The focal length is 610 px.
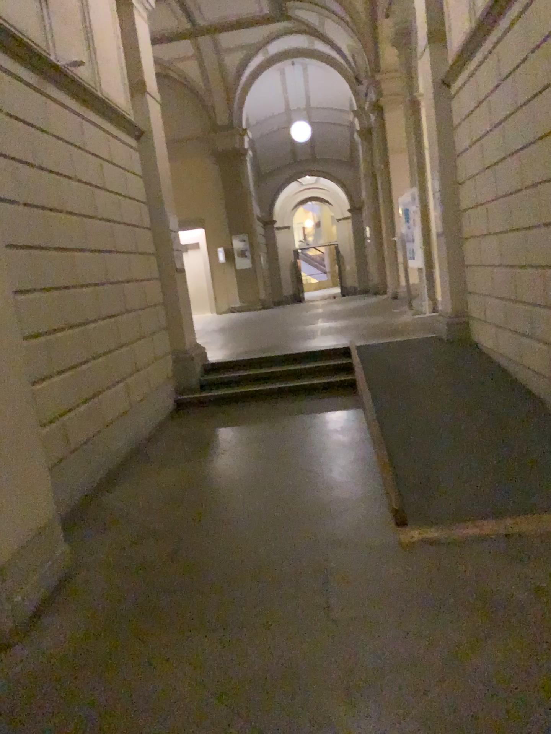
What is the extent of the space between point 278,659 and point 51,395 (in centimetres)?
242

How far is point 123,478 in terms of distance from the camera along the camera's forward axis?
4508 mm

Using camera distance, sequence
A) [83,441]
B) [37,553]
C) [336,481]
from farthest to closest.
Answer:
[83,441] > [336,481] > [37,553]

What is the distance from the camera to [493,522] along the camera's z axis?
303 centimetres

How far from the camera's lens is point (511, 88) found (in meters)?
4.41

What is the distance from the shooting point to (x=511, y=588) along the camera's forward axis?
248 centimetres

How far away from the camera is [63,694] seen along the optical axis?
2184 mm

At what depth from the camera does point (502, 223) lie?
485cm

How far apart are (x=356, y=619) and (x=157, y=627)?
816 millimetres

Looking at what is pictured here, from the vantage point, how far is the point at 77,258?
457 centimetres

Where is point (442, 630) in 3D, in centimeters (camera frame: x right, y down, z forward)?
(62, 101, 225)

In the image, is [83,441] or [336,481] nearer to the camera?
[336,481]

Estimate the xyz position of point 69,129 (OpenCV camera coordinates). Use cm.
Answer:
(-157, -176, 464)

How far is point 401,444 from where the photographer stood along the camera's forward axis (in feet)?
13.5

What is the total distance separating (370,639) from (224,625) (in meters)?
0.60

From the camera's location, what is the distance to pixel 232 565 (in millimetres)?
2975

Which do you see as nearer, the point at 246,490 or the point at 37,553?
the point at 37,553

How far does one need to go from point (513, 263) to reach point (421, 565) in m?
2.86

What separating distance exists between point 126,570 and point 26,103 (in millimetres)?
3023

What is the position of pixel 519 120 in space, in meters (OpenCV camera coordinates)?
(1.74, -1.69, 4.31)

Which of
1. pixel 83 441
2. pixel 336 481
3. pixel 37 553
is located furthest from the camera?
pixel 83 441

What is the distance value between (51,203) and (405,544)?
125 inches
